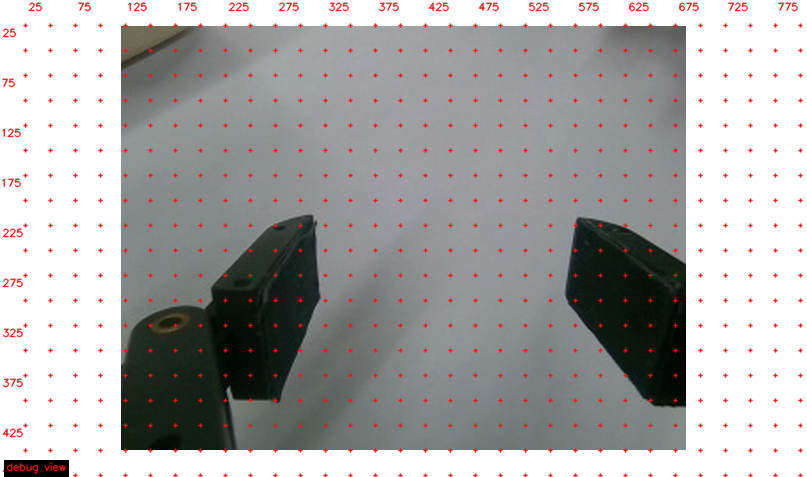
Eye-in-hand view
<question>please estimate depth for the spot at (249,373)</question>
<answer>7.2 cm</answer>
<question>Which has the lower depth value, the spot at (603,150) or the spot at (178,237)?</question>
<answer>the spot at (178,237)</answer>
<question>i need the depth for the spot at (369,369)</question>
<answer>13.9 cm</answer>
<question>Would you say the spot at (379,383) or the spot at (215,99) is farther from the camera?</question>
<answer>the spot at (215,99)</answer>
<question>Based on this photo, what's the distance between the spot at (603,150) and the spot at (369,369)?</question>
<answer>17.9 cm</answer>
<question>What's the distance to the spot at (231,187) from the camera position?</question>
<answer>15.9 cm</answer>
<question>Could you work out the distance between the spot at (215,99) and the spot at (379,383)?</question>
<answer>14.6 cm</answer>
